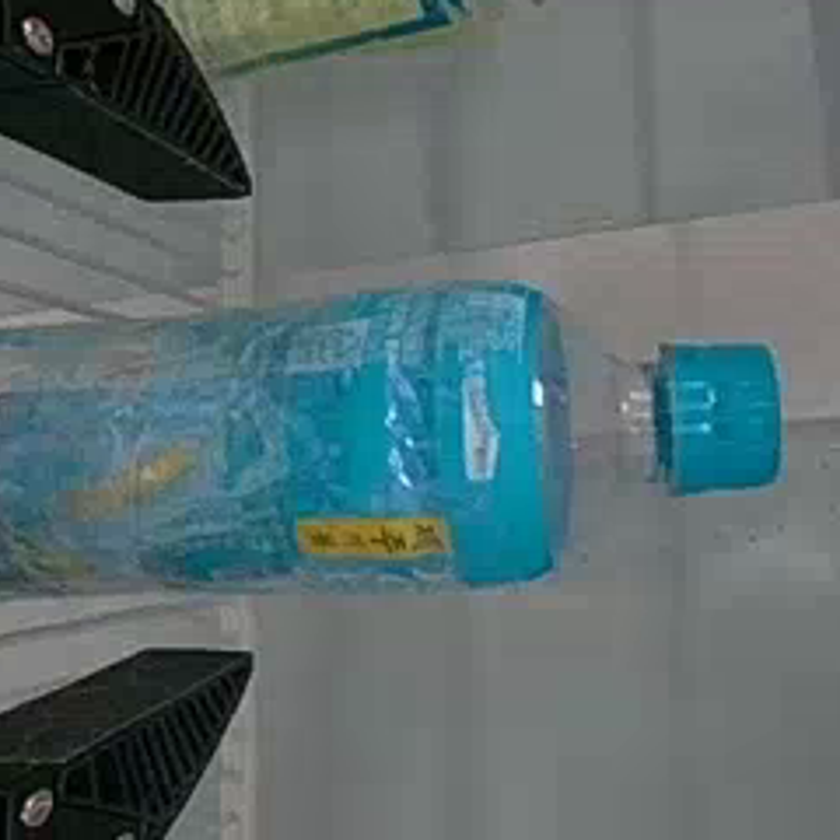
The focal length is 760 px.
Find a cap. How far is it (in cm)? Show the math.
Position in the image: (726, 421)
Endpoints: (715, 346), (721, 489)
Size in pixels = sqrt((721 - 715)^2 + (489 - 346)^2) = 143 px
True size ≈ 2.8 cm
Distance from the camera = focal length * true size / size in pixels = 760 * 2.8 / 143 = 14.9 cm
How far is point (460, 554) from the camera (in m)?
0.141
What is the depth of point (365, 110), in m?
0.355
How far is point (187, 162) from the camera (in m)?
0.153
